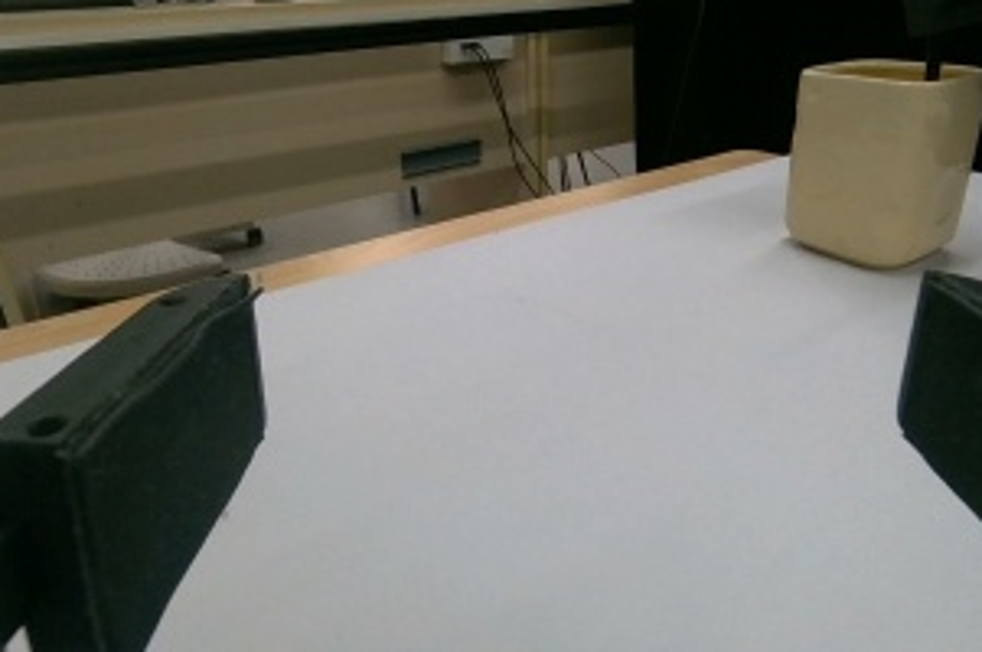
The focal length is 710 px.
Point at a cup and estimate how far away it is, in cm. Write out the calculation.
Pixel: (885, 141)
Edge pixels: (791, 151), (969, 172)
Apparent size = sqrt((969 - 791)^2 + (172 - 151)^2) = 179 px
Real size ≈ 9.9 cm
Distance from the camera = focal length * real size / apparent size = 710 * 9.9 / 179 = 39.3 cm
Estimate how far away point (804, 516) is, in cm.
23.4
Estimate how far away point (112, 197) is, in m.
1.290
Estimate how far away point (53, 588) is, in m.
0.060
